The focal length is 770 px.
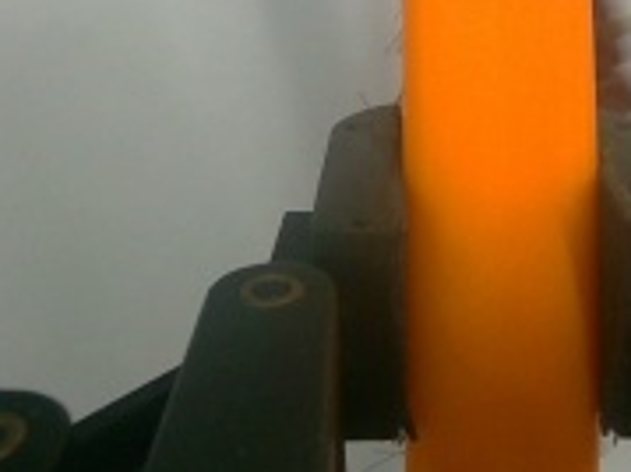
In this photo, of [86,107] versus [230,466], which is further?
[86,107]

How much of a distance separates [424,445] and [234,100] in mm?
125

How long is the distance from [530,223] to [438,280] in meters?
0.012

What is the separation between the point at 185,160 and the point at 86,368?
2.08 inches

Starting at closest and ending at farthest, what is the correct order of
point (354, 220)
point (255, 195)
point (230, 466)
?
point (230, 466), point (354, 220), point (255, 195)

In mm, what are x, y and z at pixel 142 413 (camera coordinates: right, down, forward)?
(-15, 16, 74)

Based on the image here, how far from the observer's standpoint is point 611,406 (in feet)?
0.264

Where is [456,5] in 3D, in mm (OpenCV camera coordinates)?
(14, -23, 75)

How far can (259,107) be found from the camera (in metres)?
0.190

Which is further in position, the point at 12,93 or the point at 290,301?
the point at 12,93

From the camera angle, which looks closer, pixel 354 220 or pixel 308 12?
pixel 354 220

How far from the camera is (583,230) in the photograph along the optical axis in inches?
3.21

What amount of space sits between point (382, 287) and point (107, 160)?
0.128 metres

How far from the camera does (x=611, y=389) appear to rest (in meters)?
0.080

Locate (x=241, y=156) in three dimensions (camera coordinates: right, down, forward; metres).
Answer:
(-0.017, -0.019, 0.189)

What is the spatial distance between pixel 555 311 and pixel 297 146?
0.116 m

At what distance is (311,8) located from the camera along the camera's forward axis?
0.627 ft

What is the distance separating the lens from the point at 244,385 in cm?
6.3

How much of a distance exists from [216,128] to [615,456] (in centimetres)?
12.4

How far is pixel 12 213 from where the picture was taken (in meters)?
0.190

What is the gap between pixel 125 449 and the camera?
72mm

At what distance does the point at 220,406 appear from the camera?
0.201 ft

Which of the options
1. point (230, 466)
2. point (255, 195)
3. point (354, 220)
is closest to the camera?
point (230, 466)
